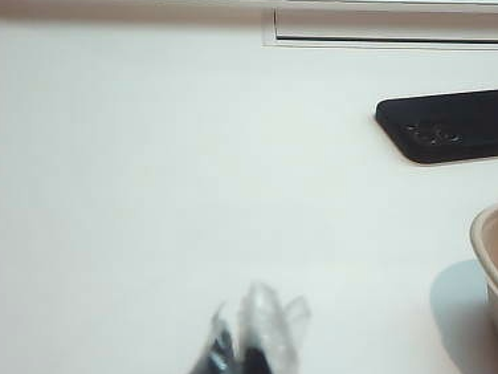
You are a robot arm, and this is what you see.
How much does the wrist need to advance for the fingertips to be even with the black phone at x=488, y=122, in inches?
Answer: About 13.6 in
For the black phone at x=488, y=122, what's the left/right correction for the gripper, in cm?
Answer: 15.8 cm right
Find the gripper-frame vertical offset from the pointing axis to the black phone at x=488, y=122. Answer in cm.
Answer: 15.4 cm down
